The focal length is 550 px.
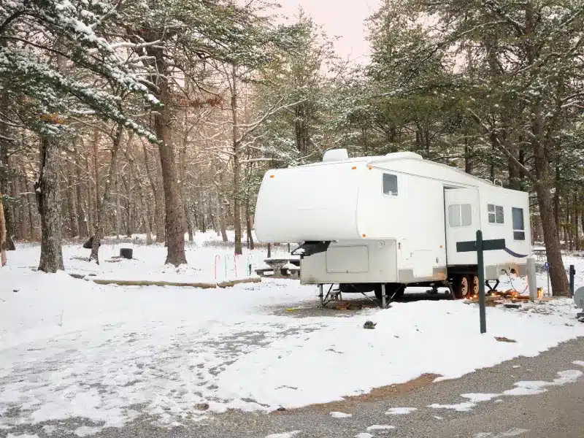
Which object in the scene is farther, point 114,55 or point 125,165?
point 125,165

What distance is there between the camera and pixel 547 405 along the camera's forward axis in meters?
5.13

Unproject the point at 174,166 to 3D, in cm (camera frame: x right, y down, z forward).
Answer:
(-404, -179, 1891)

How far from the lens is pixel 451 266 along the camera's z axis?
43.0 ft

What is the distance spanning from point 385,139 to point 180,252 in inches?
452

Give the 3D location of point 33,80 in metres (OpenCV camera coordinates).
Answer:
(-4.13, -2.21, 8.80)

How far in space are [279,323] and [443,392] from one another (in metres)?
4.54

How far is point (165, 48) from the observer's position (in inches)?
588

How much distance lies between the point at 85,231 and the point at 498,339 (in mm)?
40383

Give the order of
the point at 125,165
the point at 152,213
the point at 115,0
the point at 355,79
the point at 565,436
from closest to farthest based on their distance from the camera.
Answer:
the point at 565,436
the point at 115,0
the point at 355,79
the point at 125,165
the point at 152,213

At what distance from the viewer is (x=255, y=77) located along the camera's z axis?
22.2 m

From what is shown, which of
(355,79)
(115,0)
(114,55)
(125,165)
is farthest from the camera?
(125,165)

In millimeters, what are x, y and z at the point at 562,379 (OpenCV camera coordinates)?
(3010, 1783, 6137)

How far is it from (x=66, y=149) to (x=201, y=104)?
4.33 m

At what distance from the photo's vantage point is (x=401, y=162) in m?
11.8

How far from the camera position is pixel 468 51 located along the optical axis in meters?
16.0

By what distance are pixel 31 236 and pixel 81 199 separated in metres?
8.72

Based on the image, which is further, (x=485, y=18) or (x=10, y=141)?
(x=10, y=141)

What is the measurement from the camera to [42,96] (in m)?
9.20

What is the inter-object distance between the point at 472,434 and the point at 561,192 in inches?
959

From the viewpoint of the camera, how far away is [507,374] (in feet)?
20.9

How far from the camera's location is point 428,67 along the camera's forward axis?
47.9 feet

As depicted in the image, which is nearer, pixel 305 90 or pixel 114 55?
pixel 114 55
